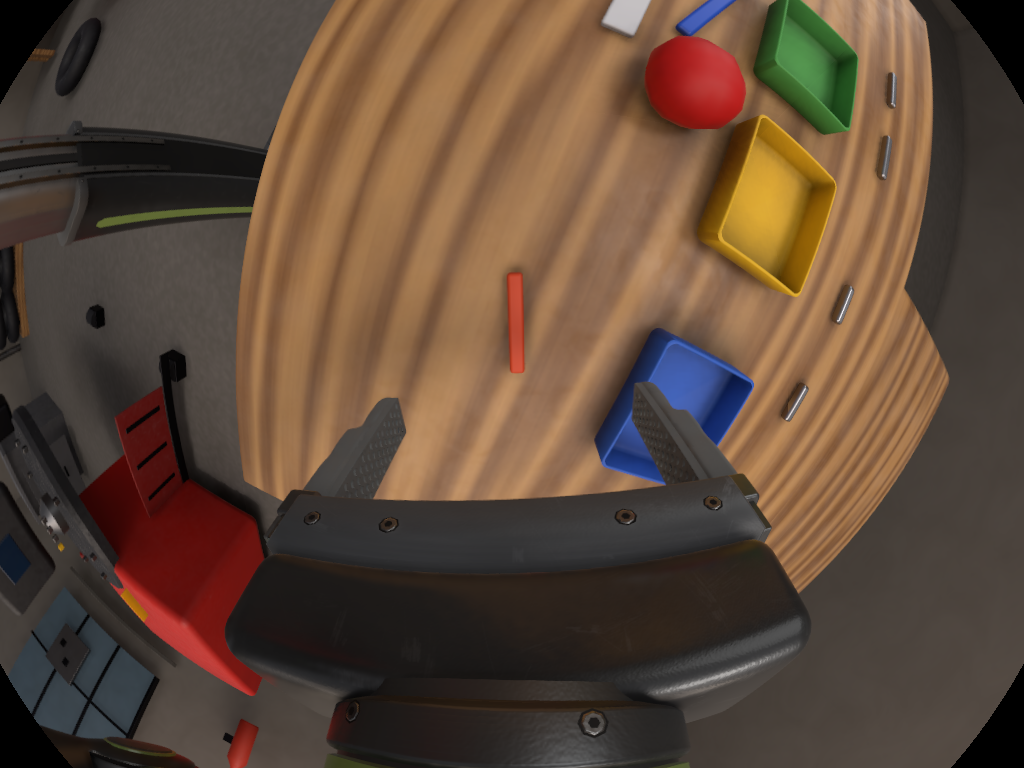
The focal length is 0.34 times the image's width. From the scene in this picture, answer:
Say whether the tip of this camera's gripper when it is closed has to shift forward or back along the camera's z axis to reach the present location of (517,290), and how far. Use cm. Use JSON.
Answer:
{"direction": "forward", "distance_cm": 8.9}

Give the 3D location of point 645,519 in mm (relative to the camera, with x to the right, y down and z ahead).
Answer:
(27, 28, 65)

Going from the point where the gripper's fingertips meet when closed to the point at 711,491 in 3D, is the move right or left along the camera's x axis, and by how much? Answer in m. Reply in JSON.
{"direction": "right", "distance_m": 0.044}

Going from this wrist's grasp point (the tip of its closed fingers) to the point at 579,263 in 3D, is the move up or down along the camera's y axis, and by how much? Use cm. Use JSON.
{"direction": "up", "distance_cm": 10.3}

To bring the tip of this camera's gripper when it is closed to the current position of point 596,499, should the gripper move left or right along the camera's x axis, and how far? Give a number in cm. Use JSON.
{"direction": "right", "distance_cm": 1.6}

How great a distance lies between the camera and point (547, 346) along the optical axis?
0.918 ft

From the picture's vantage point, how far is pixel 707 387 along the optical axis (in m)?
0.287

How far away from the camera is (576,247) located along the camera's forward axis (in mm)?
247

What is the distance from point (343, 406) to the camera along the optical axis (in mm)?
306

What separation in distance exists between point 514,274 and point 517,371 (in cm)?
7.6

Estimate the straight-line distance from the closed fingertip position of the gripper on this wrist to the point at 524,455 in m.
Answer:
0.169

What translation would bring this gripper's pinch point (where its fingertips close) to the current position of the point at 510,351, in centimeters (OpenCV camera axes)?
(-0.3, -3.7, 10.9)

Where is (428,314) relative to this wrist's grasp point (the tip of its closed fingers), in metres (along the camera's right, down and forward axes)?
(-0.068, -0.067, 0.107)

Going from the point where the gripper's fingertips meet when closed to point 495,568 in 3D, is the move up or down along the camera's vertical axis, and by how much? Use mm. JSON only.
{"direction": "down", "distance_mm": 22}

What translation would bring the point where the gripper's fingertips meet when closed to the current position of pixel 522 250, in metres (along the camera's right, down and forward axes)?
(0.006, -0.111, 0.086)

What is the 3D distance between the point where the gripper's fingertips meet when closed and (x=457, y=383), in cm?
14.0

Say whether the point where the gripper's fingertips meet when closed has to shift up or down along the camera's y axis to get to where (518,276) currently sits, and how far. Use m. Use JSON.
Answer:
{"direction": "up", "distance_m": 0.090}

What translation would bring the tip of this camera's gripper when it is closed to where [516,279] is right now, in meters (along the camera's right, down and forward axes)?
(0.001, -0.088, 0.086)
